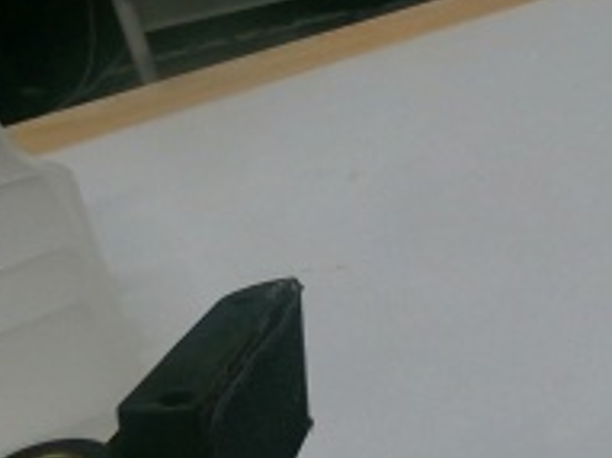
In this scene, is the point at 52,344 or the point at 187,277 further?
the point at 187,277

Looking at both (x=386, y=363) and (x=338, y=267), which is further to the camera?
(x=338, y=267)

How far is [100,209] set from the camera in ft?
1.19

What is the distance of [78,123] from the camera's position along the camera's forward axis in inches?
18.77

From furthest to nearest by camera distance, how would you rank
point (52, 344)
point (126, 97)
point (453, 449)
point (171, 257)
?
point (126, 97) → point (171, 257) → point (52, 344) → point (453, 449)

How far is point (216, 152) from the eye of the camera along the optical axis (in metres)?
0.39

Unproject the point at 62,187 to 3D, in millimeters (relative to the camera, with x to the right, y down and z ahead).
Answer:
(-86, -14, 276)

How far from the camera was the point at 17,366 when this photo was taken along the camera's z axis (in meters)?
0.24

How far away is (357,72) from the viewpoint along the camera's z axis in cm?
43.8

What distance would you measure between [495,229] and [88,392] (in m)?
0.17

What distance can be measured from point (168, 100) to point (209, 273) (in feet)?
0.68

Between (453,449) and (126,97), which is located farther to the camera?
(126,97)

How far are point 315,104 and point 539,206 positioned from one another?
0.519 ft

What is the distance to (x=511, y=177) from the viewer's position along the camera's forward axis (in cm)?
32.8

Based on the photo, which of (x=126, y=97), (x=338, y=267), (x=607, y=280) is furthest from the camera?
(x=126, y=97)

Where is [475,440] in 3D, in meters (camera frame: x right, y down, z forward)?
(0.055, 0.070, 0.218)

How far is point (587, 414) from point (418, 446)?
0.192 feet

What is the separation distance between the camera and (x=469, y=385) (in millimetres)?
236

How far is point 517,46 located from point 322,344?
26.9cm

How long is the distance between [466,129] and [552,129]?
4.6 cm

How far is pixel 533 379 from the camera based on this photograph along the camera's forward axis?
0.23m

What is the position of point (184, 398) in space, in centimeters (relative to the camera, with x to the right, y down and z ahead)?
(-1.2, 1.7, 7.2)

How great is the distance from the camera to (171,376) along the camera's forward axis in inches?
3.00
